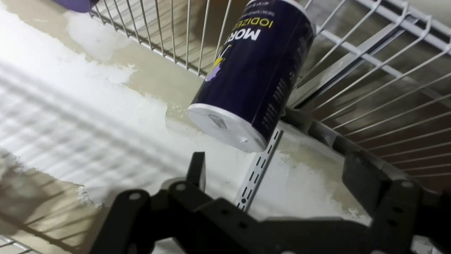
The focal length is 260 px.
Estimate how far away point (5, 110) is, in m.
0.46
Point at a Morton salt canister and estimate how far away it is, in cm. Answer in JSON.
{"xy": [235, 108], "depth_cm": 21.2}
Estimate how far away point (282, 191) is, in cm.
48.3
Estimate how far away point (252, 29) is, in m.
0.24
